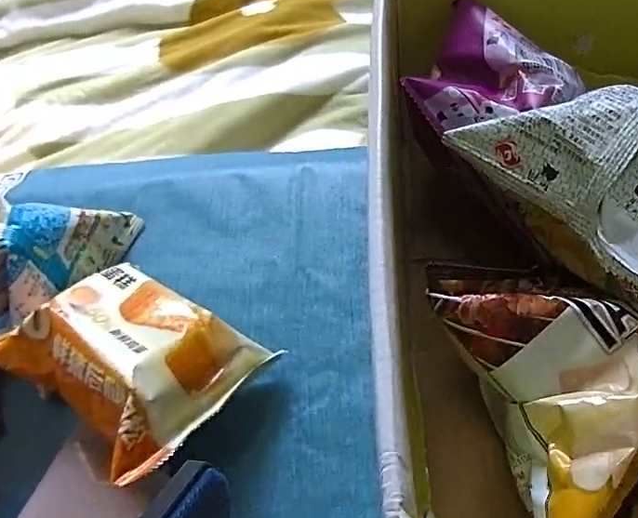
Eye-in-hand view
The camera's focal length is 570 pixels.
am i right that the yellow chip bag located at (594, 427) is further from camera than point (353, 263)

no

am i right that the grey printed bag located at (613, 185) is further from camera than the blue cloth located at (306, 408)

no

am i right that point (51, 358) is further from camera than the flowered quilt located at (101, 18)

no

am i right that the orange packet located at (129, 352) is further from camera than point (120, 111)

no

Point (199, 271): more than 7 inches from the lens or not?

yes

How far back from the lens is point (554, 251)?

21.4 centimeters

